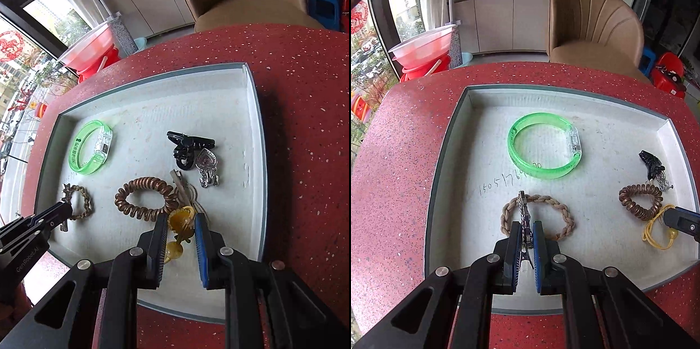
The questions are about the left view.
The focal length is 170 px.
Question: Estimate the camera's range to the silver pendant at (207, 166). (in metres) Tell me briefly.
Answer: Along the camera's viewing axis, the silver pendant at (207, 166) is 0.144 m out.

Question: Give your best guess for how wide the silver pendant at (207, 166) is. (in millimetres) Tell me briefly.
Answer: To fit around the silver pendant at (207, 166), the fingers should spread 16 mm.

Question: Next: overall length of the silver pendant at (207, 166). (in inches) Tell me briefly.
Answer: The physical length of the silver pendant at (207, 166) comes to roughly 1.3 in.

